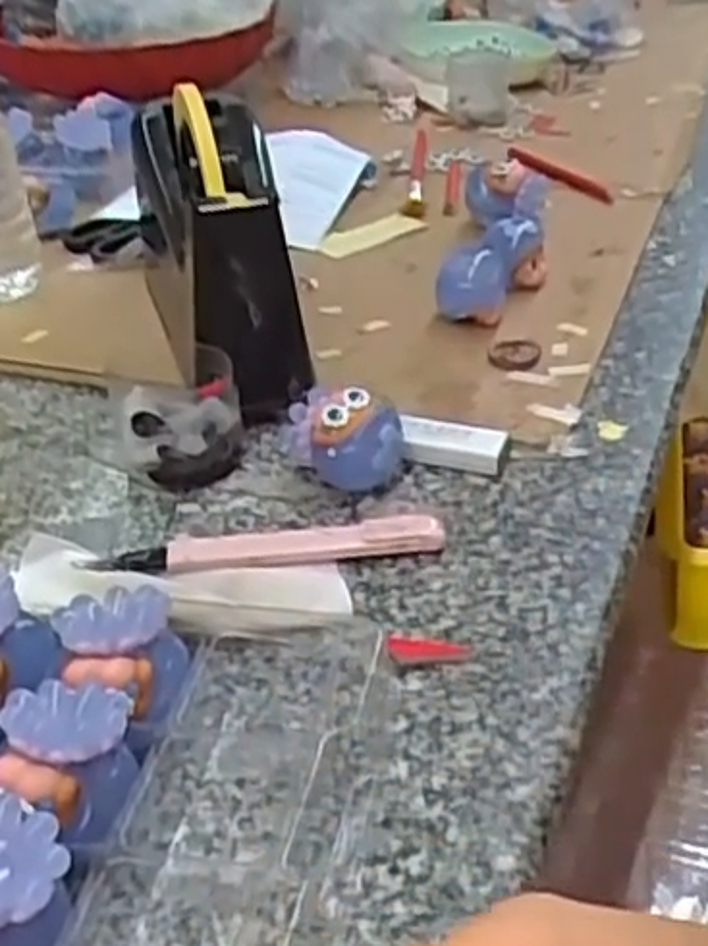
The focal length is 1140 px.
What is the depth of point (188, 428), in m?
0.52
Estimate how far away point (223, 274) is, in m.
0.58
